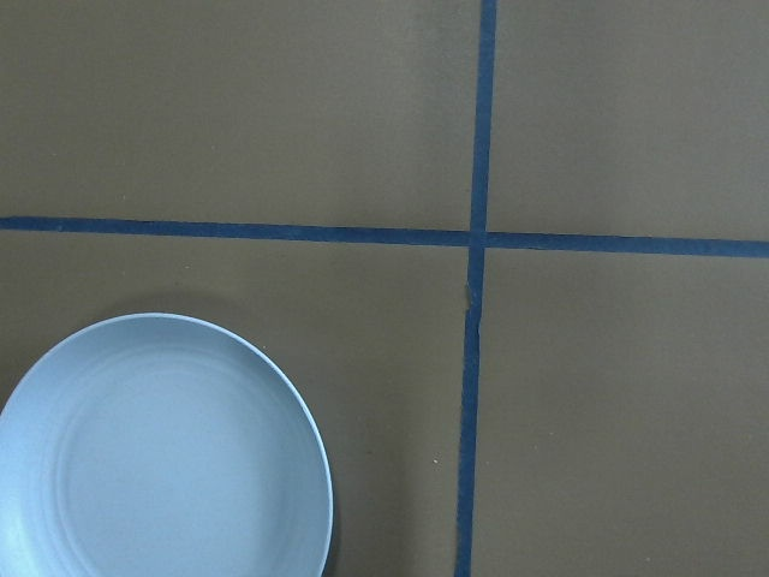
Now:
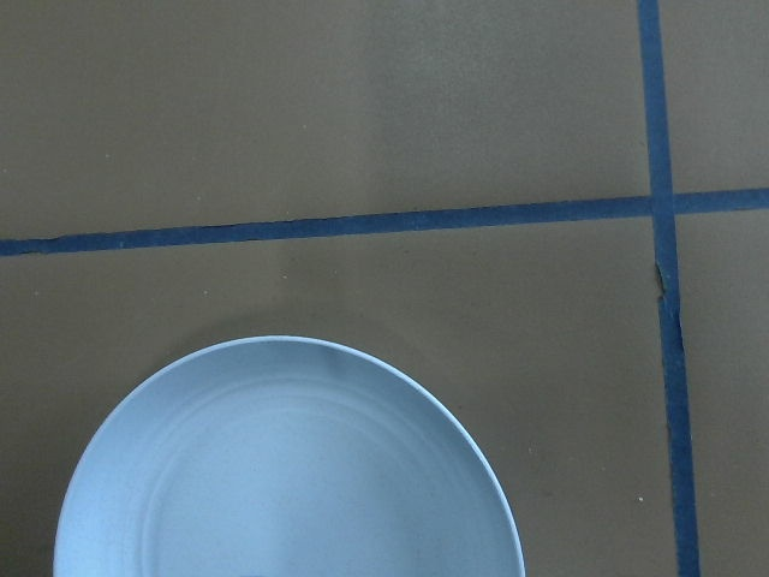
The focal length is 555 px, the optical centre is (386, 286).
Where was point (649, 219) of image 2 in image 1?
[465, 249]
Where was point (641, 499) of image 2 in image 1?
[435, 461]
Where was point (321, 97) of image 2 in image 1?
[227, 127]
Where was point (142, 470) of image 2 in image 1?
[60, 408]
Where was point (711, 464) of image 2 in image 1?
[490, 439]
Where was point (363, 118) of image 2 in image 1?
[258, 147]
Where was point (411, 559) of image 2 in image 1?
[260, 492]
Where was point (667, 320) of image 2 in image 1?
[470, 328]
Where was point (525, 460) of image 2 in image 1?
[355, 425]
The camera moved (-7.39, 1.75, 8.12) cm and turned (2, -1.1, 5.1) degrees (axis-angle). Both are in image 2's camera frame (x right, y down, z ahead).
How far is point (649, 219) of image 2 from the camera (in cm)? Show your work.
Match in image 1: (465, 249)
Lens distortion: small
With the camera's turn undone = (465, 249) rotated by (-2, 1.1, -5.1) degrees = (473, 261)
Shift in x = 473 - 649 = -176 px
Pixels from centre = 473 - 386 = 87 px
Depth = (focal length * move right - pixels from centre * move ahead) / shift = (555 * (-7.39) - 87 * 8.12) / (-176) = (-4101.45 - 706.44) / (-176) = -4807.89 / (-176) = 27.3 cm
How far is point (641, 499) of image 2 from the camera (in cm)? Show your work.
Match in image 1: (435, 461)
Lens distortion: small
With the camera's turn undone = (435, 461) rotated by (-2, 1.1, -5.1) degrees = (463, 477)
Shift in x = 463 - 641 = -178 px
Pixels from centre = 463 - 386 = 77 px
Depth = (focal length * move right - pixels from centre * move ahead) / shift = (555 * (-7.39) - 77 * 8.12) / (-178) = (-4101.45 - 625.24) / (-178) = -4726.69 / (-178) = 26.6 cm
